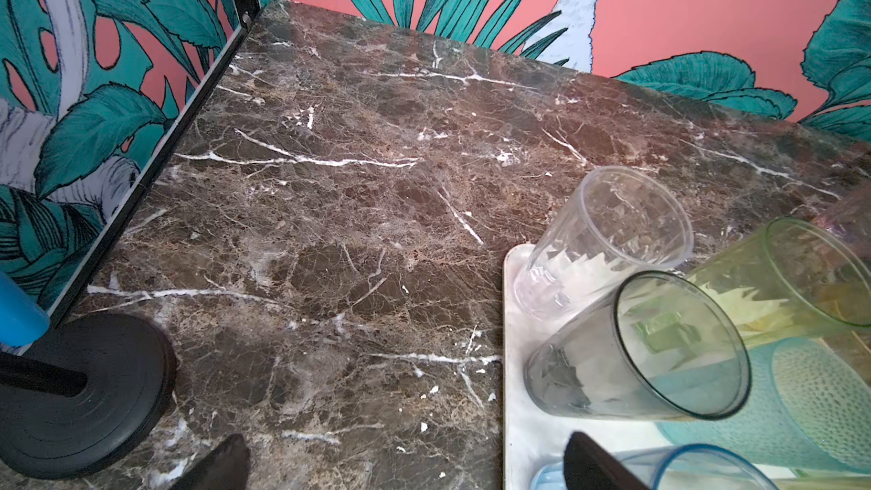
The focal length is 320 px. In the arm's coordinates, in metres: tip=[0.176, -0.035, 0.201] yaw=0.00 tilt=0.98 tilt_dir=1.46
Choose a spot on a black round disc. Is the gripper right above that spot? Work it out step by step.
Black round disc: pixel (57, 438)
Going straight down, the gripper lands at: (365, 454)
Error right in the picture ≈ -0.219 m
Error up in the picture ≈ 0.009 m
Picture right, in the arm's axes = (cos(yaw), sin(yaw)) = (cos(0.00), sin(0.00)) = (1.000, 0.000)
Picture up, in the arm's axes = (-sin(yaw), cos(yaw)) = (0.000, 1.000)
Move = error right × picture right + error up × picture up = -0.219 × (1.000, 0.000) + 0.009 × (0.000, 1.000) = (-0.219, 0.009) m
Target = tip + move = (0.176, -0.035) + (-0.219, 0.009) = (-0.043, -0.026) m
Distance to move = √((-0.219)² + 0.009²) = 0.219 m
Lined up (within 0.02 m)? 0.219 ≥ 0.02, so no
